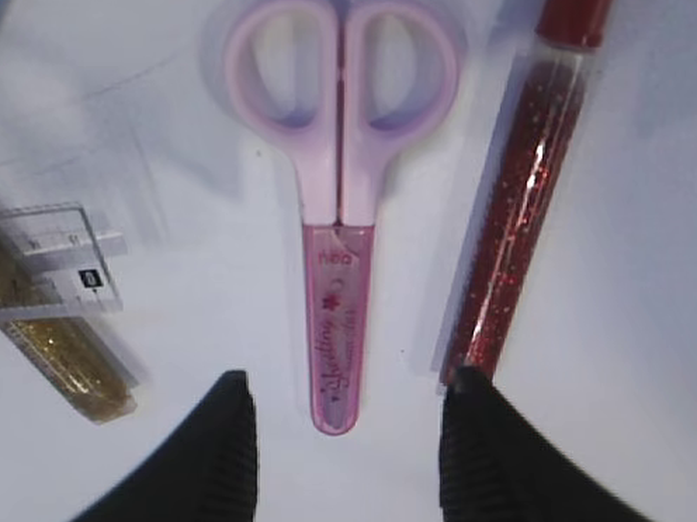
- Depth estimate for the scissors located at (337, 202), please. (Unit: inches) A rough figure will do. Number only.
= 7
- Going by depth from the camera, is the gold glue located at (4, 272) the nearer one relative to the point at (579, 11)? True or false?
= false
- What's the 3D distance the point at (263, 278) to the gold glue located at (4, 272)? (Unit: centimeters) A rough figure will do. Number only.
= 6
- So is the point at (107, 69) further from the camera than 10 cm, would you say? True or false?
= true
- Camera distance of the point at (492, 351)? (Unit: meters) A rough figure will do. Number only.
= 0.18
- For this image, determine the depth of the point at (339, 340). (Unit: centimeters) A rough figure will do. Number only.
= 19
